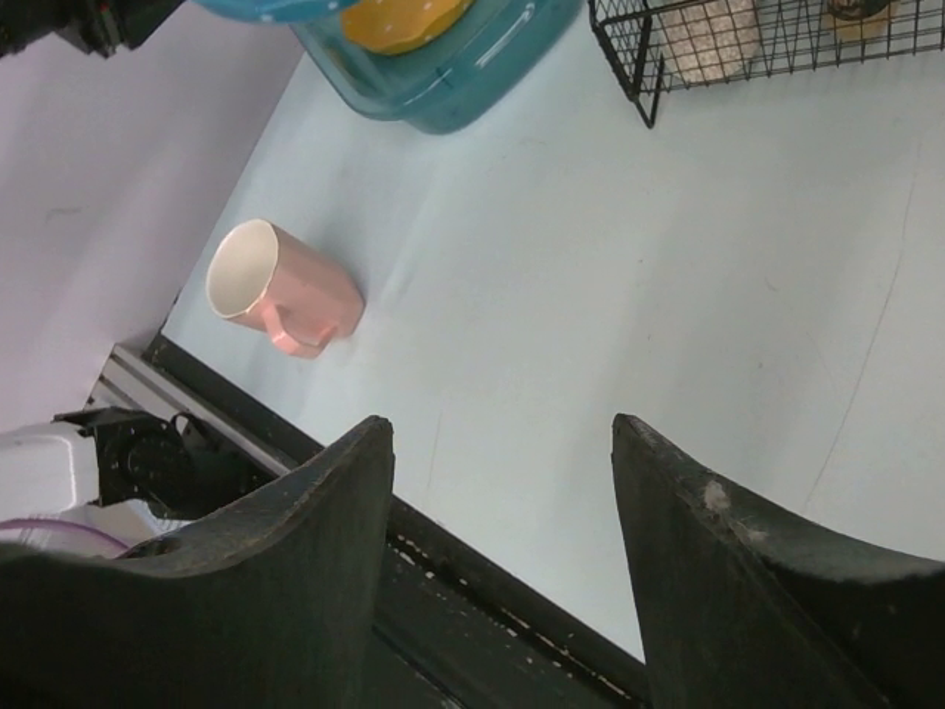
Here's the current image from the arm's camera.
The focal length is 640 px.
> Planning a pinch grasp on the pink mug: how wide is it in cm? Tell me briefly.
Somewhere near 7.7 centimeters.
> what length is the pink mug
Report lengths in cm. Tell me briefly.
Probably 12.5 centimeters.
